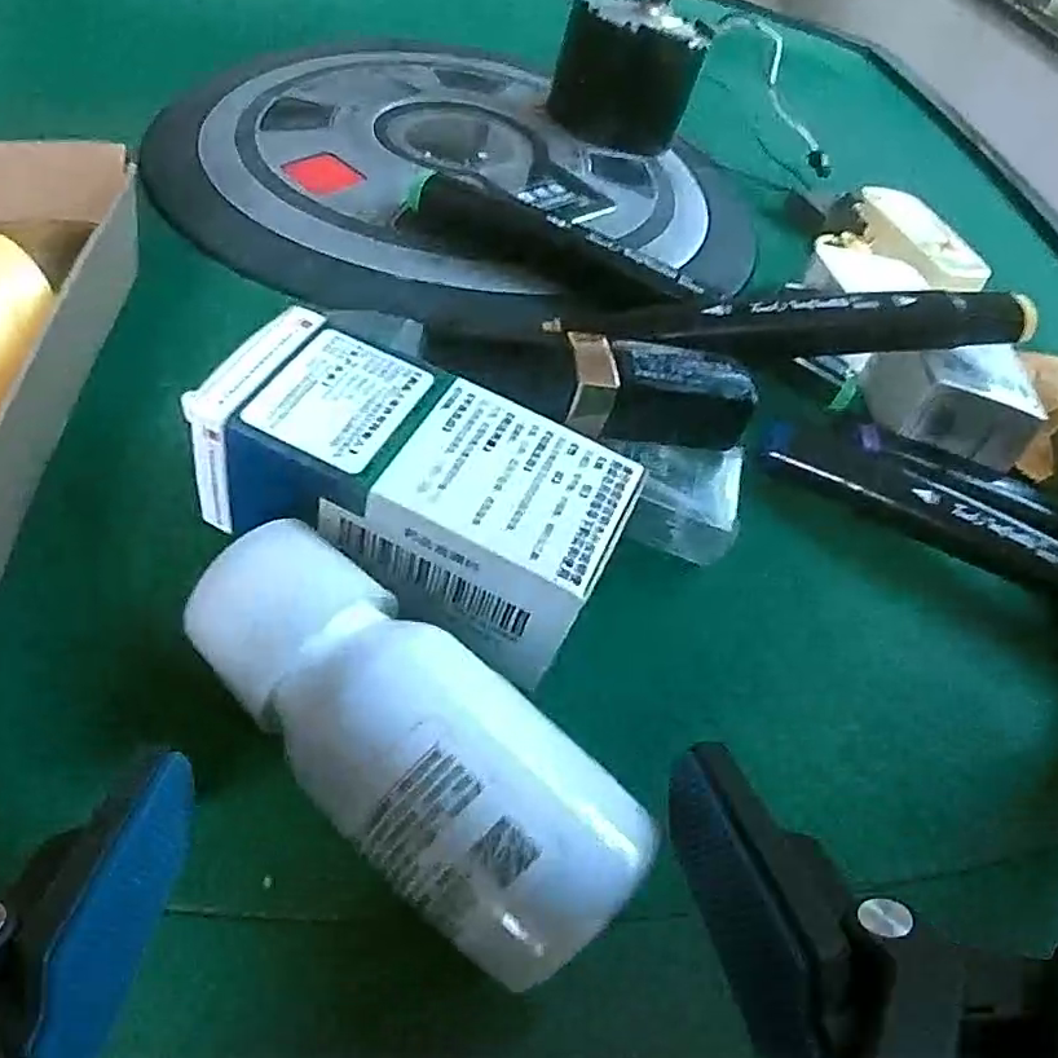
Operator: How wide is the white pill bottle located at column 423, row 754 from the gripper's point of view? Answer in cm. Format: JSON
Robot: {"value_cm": 3}
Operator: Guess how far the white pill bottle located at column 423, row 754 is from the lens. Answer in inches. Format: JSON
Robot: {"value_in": 4}
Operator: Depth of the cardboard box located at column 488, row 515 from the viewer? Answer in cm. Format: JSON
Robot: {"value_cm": 13}
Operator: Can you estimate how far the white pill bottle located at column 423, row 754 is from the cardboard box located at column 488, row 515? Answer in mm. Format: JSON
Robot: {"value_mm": 41}
